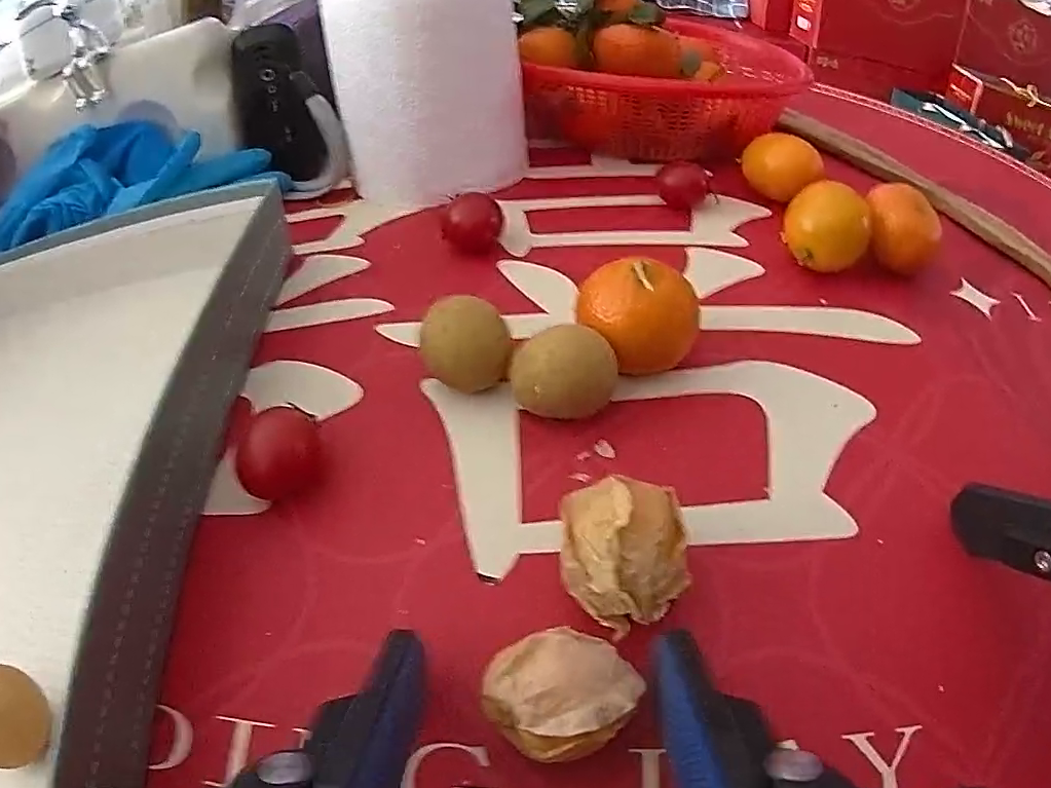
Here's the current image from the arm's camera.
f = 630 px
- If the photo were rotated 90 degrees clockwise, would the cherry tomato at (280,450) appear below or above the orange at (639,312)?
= above
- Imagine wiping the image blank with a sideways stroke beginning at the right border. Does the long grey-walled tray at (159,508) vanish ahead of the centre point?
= no
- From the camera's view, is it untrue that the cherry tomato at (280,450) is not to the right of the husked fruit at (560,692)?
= no
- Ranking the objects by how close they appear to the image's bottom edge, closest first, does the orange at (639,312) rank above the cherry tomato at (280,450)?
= no
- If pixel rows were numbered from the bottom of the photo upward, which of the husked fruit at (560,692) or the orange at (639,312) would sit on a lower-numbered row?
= the husked fruit
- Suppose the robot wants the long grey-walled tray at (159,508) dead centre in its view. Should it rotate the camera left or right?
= left
